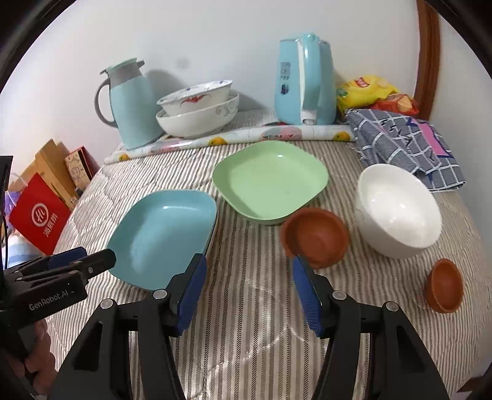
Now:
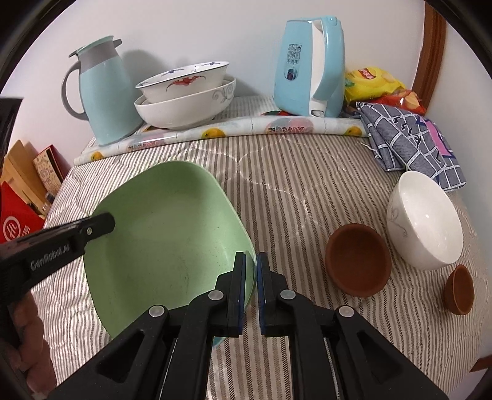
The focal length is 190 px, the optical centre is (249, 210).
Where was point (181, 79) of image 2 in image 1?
[191, 97]
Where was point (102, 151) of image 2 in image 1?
[129, 153]
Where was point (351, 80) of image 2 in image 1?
[345, 90]
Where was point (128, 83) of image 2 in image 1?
[151, 98]
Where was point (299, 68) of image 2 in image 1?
[290, 83]
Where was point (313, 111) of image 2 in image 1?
[304, 120]
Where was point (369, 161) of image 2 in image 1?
[354, 162]
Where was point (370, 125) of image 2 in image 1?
[355, 129]
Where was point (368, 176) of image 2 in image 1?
[349, 175]
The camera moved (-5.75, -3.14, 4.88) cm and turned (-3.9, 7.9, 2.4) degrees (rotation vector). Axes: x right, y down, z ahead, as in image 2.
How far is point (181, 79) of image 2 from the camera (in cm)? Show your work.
Match in image 1: (191, 97)
Lens distortion: too large to triangulate
Estimated depth ≈ 21.7 cm
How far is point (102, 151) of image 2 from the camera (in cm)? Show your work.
Match in image 1: (129, 153)
Lens distortion: too large to triangulate
Estimated depth ≈ 27.7 cm
